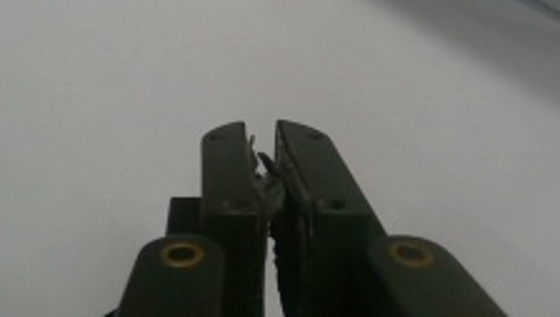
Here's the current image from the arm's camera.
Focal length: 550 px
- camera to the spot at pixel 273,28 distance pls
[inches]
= 8.4
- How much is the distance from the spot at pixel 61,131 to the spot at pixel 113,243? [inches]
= 1.9
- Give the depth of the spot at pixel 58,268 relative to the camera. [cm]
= 16.7
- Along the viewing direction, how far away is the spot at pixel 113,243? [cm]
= 17.2
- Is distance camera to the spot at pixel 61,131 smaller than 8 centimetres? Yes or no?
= no
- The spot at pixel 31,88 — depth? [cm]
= 19.9
